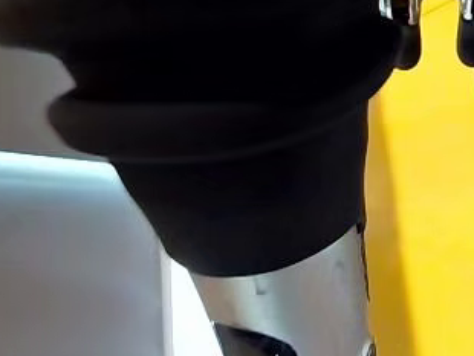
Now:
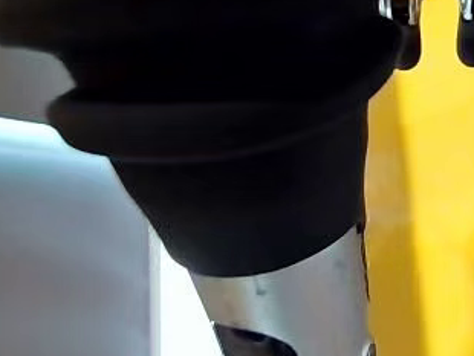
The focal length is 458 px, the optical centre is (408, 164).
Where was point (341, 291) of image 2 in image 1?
on the gripper
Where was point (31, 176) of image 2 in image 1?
[46, 205]
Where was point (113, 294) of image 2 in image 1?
[127, 314]
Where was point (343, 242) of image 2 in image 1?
on the gripper
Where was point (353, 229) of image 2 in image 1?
on the gripper
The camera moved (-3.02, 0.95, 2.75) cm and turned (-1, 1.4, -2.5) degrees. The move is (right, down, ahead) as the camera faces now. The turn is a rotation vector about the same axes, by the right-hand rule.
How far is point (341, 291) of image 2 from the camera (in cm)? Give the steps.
Match in image 1: it moves with the camera, so can't triangulate
Depth by eye ≈ 6.1 cm
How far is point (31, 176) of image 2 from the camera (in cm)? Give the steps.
Match in image 1: (46, 205)
Lens distortion: small
Without the rotation = (46, 205) rotated by (1, -1.4, 2.5) degrees = (27, 181)
Disparity in y = 181 − 176 = 5 px, too small to triangulate
Depth by eye ≈ 75.7 cm
